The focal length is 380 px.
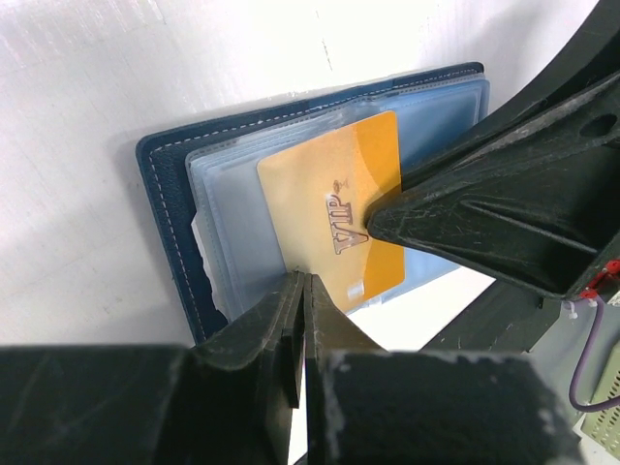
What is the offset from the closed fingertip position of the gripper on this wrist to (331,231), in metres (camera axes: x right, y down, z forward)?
(0.012, -0.018, 0.002)

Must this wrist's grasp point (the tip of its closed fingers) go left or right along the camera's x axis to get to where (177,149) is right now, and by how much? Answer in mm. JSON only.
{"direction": "left", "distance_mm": 36}

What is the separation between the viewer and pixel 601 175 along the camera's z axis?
0.128 metres

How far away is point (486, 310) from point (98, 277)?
26.0cm

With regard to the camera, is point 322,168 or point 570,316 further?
point 570,316

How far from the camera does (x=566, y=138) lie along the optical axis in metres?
0.118

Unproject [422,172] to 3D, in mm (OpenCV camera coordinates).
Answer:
(44, -26, 153)

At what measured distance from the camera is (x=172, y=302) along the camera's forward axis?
0.134 m

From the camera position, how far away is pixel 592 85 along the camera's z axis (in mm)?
124

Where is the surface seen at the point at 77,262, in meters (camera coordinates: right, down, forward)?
(-0.070, 0.008, 0.111)

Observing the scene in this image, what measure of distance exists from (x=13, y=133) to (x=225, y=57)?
5.9 centimetres

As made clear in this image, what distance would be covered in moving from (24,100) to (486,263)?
0.513 feet

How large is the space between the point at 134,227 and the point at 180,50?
2.12 inches

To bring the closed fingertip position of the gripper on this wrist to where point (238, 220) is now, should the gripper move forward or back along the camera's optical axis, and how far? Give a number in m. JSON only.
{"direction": "back", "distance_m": 0.021}

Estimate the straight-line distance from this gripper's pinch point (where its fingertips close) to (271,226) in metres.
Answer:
0.026

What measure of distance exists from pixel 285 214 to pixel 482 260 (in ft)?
0.262

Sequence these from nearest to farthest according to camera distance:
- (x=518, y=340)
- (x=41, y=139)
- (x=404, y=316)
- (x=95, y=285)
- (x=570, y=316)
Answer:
(x=41, y=139) < (x=95, y=285) < (x=404, y=316) < (x=518, y=340) < (x=570, y=316)

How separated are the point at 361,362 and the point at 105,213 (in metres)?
0.103

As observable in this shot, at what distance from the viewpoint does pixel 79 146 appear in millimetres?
101

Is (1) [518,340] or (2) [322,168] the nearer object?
(2) [322,168]

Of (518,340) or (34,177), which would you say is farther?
(518,340)

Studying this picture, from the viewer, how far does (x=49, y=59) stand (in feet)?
0.299

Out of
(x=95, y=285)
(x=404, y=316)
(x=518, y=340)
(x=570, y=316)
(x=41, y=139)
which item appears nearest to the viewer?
(x=41, y=139)

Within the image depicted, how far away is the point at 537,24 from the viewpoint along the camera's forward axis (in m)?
0.193

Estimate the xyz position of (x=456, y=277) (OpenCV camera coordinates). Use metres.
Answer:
(0.090, 0.026, 0.239)

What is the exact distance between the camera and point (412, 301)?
221mm

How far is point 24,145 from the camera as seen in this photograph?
9.4cm
